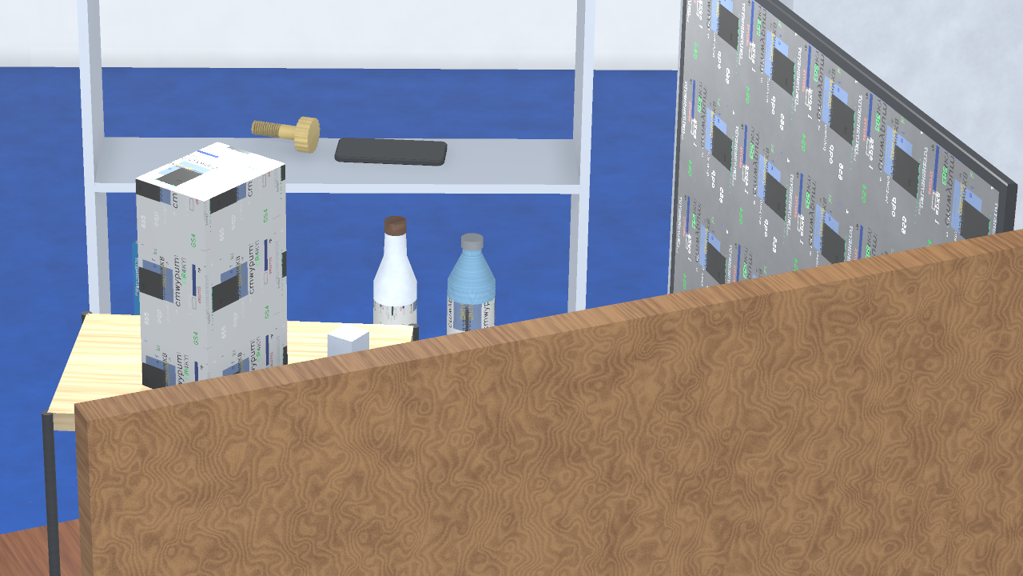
Between the box at (212, 266) and the cube at (347, 340), how far is it? Tell me briefly.
=> Approximately 0.15m.
I'd like the distance from the camera to the cube at (347, 340). Tell me briefly.
=> Depth: 2.29m.
Calculate the distance from pixel (113, 317) to pixel (73, 374). Tell me briefly.
=> Looks like 0.10m.
Checking: how far is the box at (212, 266) from my camera right now? Tell me briefly.
=> 2.19m.
